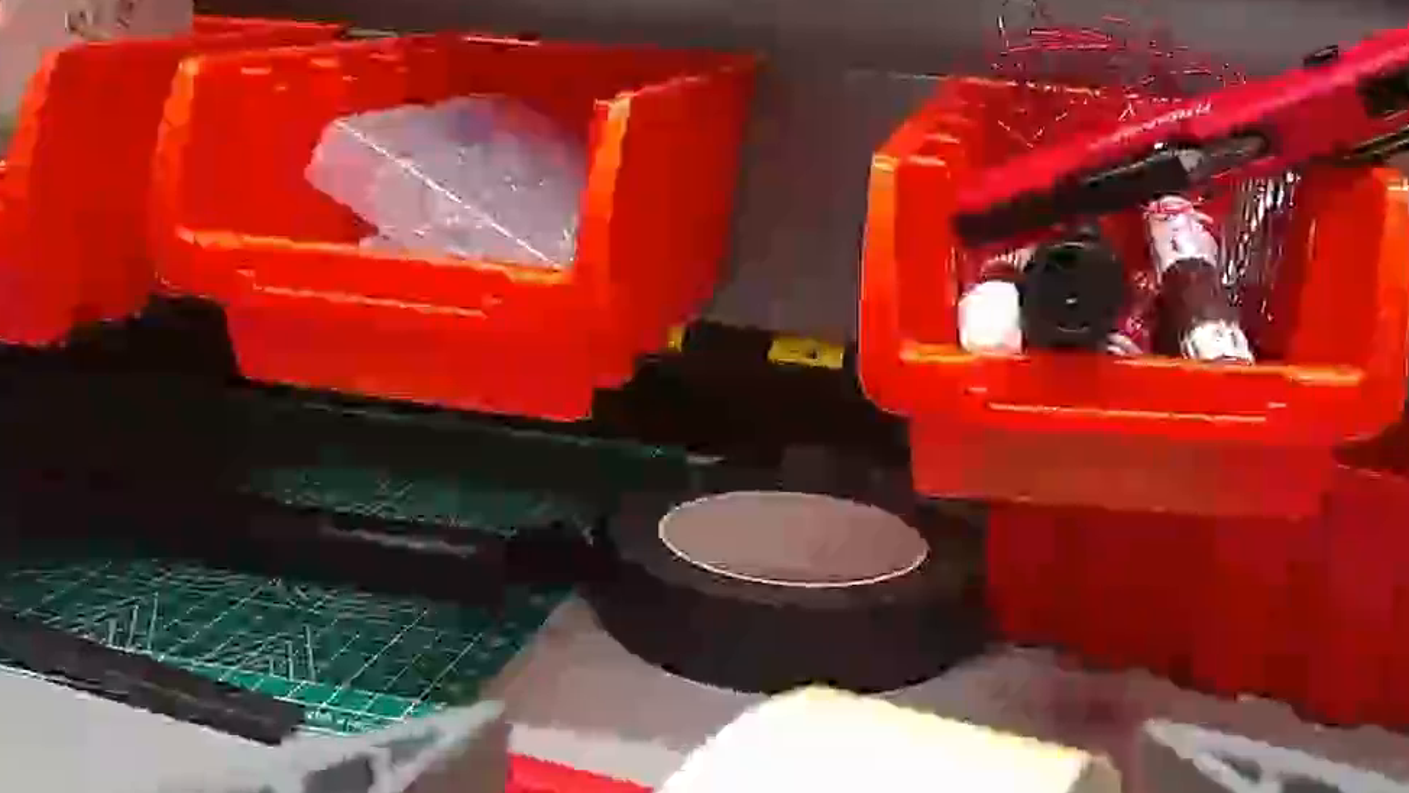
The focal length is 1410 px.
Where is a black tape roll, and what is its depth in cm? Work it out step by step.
Pixel: (755, 591)
Opposite edges: (589, 586), (981, 586)
Apparent size = 981 - 589 = 392 px
Physical size ~ 10.9 cm
Depth = focal length * physical size / apparent size = 1410 * 10.9 / 392 = 39.2 cm
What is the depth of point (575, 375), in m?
0.295
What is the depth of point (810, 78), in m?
0.423
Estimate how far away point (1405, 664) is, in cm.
35.6
